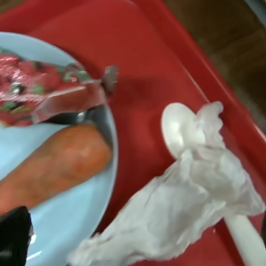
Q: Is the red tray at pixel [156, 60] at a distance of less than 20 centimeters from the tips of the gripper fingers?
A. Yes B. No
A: A
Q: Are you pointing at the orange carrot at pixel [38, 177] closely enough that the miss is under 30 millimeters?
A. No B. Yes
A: A
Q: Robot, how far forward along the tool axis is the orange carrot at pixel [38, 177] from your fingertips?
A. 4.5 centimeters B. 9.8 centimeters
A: A
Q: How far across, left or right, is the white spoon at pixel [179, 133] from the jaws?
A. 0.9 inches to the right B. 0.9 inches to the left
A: A
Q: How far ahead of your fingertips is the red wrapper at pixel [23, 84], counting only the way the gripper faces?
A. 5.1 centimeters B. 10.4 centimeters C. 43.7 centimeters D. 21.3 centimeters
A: B
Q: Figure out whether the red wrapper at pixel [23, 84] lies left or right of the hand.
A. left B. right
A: A
